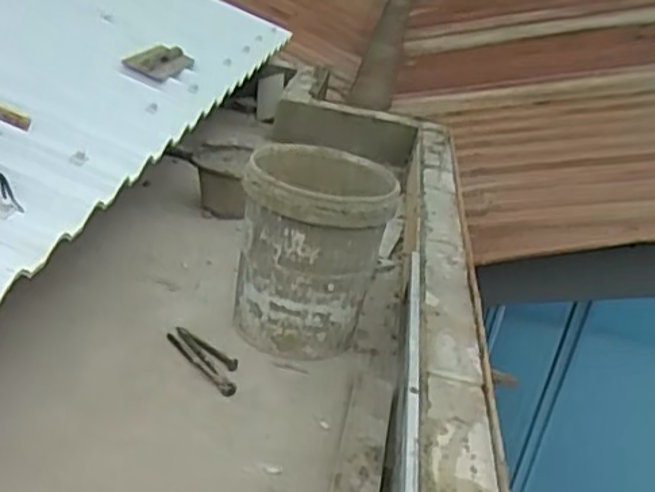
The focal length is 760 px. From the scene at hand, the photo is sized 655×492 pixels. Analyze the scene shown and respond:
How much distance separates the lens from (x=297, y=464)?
1.236 meters

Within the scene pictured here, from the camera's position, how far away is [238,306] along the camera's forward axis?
1558 millimetres

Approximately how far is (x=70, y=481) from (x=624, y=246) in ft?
6.571

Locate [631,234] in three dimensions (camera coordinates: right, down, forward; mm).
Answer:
(1054, -40, 2673)

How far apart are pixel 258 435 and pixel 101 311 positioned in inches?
20.95

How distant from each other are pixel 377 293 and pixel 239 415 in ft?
1.884

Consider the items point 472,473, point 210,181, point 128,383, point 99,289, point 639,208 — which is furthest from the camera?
point 639,208

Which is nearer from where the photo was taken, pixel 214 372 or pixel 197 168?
pixel 214 372

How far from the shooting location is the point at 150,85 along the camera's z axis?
206.6 centimetres

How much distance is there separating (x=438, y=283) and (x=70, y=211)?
0.740 meters

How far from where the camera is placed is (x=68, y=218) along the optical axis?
1371 mm

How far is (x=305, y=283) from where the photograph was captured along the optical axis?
1.446 meters

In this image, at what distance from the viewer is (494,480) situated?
1042 millimetres

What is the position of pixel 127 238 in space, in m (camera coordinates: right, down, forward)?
(-0.498, -0.019, 1.889)

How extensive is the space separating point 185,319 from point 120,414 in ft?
0.952

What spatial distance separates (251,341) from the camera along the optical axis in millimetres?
1525

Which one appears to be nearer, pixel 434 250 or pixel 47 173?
pixel 47 173

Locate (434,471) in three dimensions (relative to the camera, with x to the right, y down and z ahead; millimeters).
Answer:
(146, 308, 1048)

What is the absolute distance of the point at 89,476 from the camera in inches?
46.24

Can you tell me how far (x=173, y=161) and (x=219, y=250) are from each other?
45.4 centimetres

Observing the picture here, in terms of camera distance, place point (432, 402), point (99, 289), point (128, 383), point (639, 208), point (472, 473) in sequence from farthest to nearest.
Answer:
1. point (639, 208)
2. point (99, 289)
3. point (128, 383)
4. point (432, 402)
5. point (472, 473)

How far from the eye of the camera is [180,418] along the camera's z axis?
133.0 centimetres

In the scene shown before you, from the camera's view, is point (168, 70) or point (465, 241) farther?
point (168, 70)
